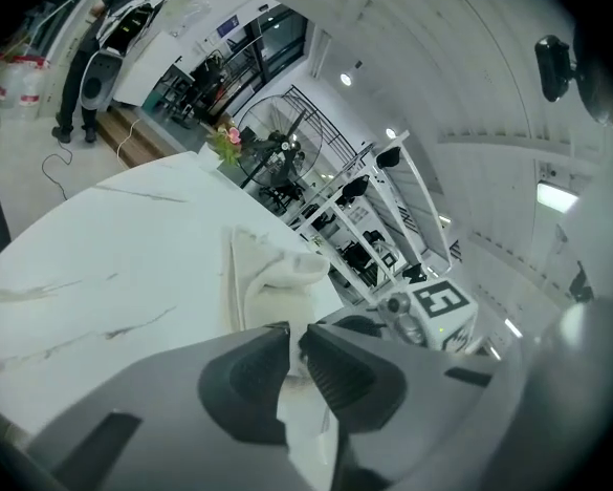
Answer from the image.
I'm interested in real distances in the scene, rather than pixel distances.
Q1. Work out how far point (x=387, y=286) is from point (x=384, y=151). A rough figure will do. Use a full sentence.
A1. The direct distance between point (x=387, y=286) and point (x=384, y=151) works out to 2.2 m.

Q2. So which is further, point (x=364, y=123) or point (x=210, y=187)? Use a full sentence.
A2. As for point (x=364, y=123) and point (x=210, y=187), the farther away is point (x=364, y=123).

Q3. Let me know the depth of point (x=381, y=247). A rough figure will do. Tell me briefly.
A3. The camera is separated from point (x=381, y=247) by 1.9 m.

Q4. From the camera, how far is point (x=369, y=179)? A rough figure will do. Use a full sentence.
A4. The estimated depth of point (x=369, y=179) from the camera is 1.3 m.

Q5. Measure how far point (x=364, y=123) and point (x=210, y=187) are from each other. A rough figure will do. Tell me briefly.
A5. Going straight from point (x=364, y=123) to point (x=210, y=187) covers 8.0 m.

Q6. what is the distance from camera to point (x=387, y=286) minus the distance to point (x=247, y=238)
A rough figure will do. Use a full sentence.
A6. From the camera, point (x=387, y=286) is more distant than point (x=247, y=238) by 2.3 m.

